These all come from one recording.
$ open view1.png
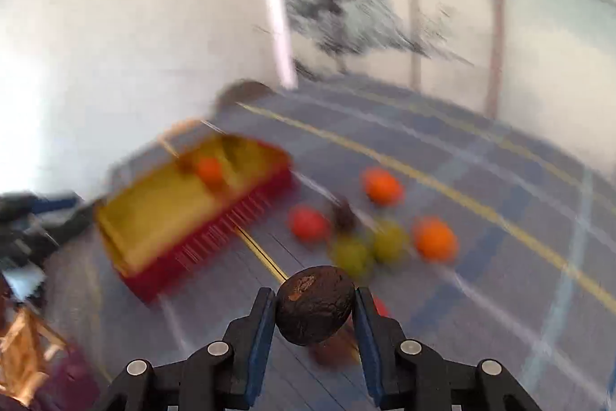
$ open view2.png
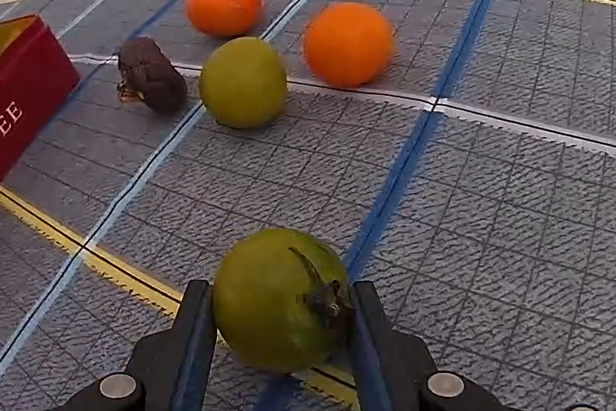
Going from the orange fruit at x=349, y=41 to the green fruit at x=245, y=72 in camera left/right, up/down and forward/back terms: 4 centimetres left, 1 centimetre down and 0 centimetres back.
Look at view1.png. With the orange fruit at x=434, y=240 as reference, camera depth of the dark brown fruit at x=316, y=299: closer.
